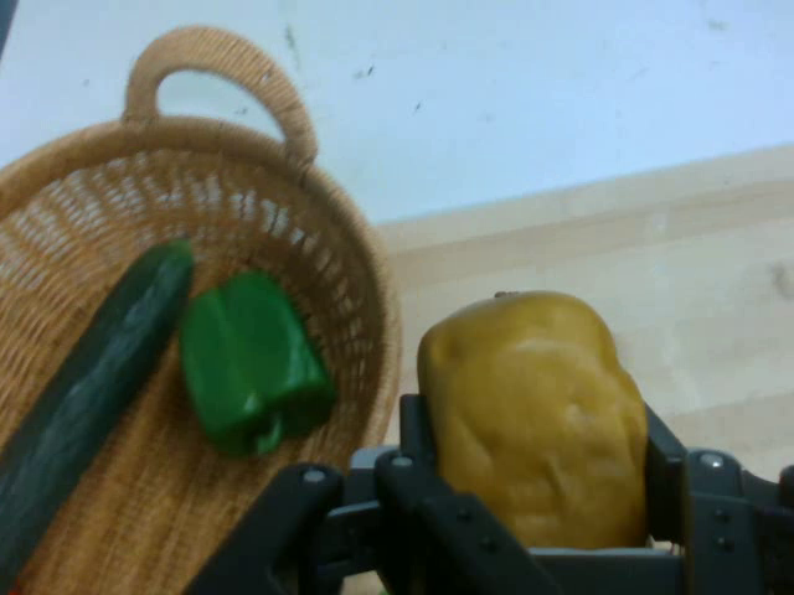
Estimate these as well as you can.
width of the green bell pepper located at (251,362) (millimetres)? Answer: 60 mm
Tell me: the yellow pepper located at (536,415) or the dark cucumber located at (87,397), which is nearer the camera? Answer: the yellow pepper
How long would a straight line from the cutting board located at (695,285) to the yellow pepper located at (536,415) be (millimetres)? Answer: 306 mm
